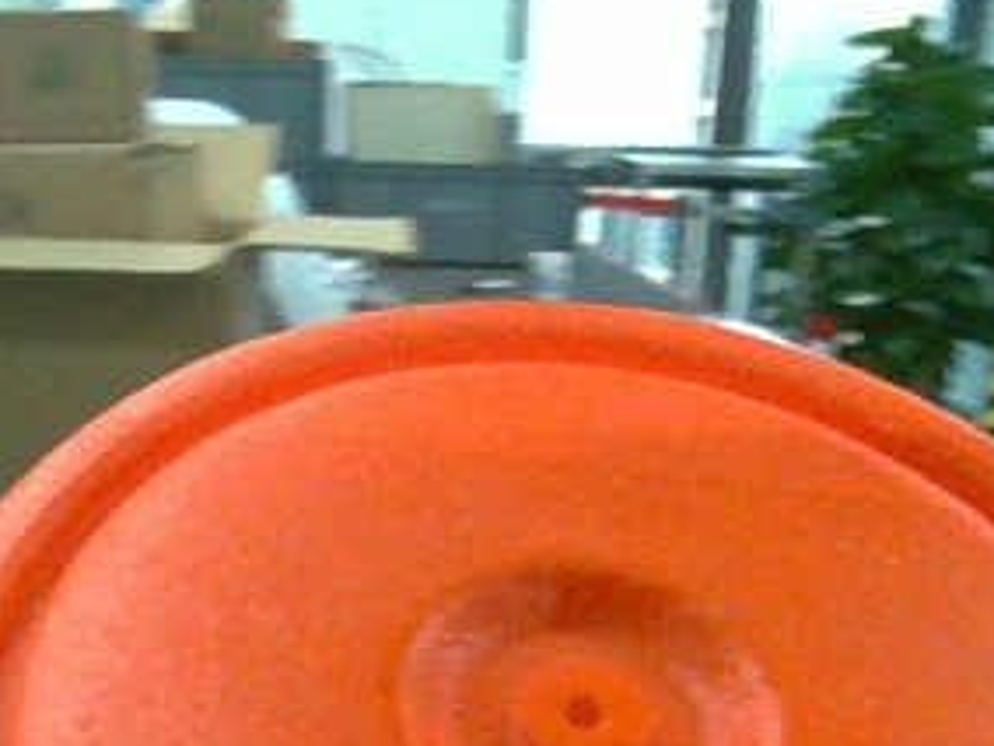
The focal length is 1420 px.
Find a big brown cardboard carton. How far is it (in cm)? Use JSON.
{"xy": [61, 71], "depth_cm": 110.3}
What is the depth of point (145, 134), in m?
1.097
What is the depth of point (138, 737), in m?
0.068
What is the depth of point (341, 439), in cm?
7.2
